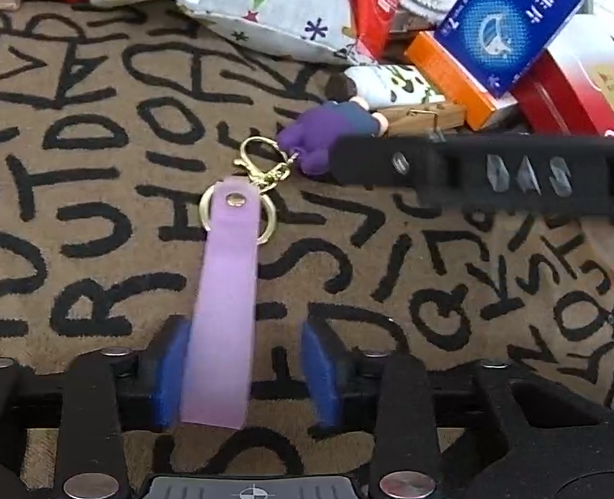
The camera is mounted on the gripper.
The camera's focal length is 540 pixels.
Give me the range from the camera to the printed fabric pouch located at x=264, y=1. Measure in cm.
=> ~25.2 centimeters
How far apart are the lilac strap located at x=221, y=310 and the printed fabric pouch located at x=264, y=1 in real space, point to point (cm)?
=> ~16.8 centimeters
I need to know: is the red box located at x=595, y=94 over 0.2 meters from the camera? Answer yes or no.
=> yes
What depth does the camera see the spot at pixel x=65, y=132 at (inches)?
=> ~7.8 inches
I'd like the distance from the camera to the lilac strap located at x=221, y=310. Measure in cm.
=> ~16.6 centimeters
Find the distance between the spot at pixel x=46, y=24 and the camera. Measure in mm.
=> ~233 millimeters
